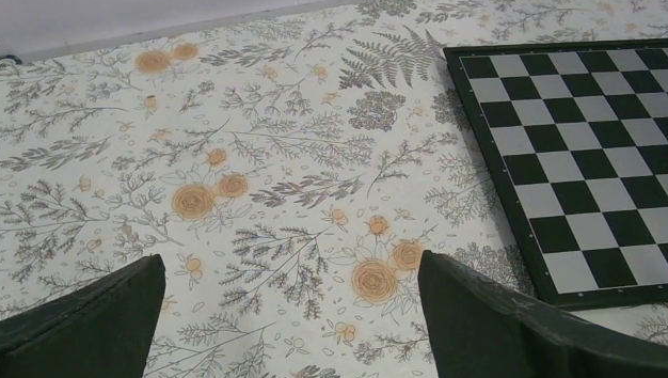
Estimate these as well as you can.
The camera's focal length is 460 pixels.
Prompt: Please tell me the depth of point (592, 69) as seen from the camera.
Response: 547 millimetres

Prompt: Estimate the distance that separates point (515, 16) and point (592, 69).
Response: 133 millimetres

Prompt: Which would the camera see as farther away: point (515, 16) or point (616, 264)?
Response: point (515, 16)

